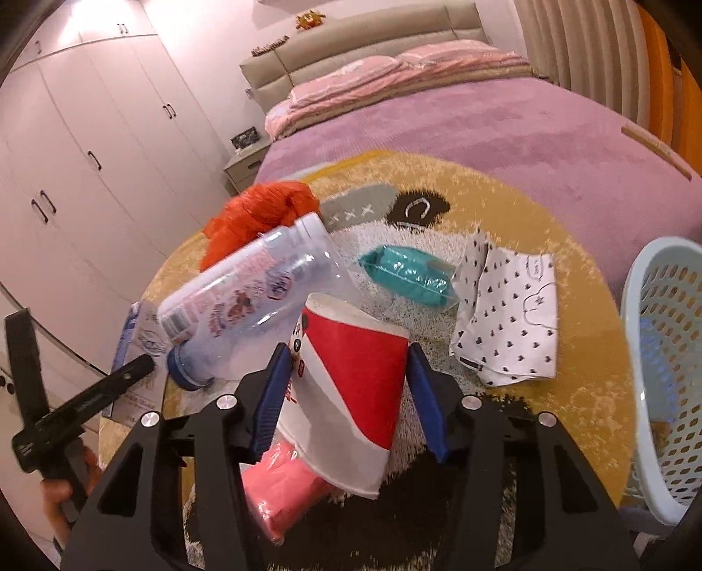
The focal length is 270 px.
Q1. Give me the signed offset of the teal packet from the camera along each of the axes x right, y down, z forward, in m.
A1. (0.030, -0.005, 0.140)

